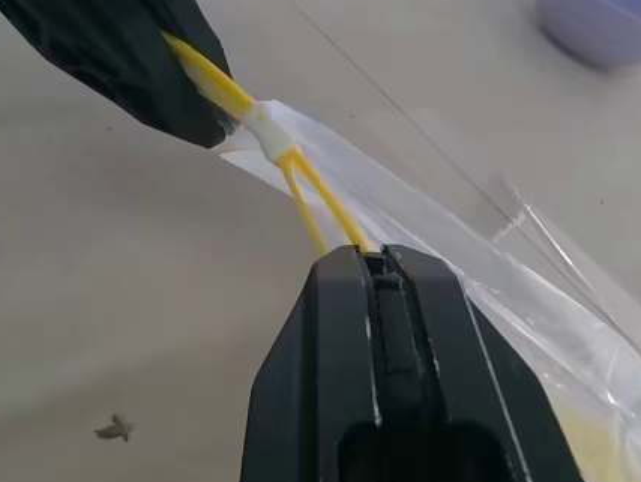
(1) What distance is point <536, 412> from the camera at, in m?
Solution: 0.064m
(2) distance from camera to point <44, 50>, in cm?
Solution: 13.4cm
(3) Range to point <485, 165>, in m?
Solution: 0.317m
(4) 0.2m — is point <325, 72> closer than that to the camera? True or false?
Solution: False
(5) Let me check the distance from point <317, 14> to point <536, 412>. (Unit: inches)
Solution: 13.1in
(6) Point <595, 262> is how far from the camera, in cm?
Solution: 29.7cm
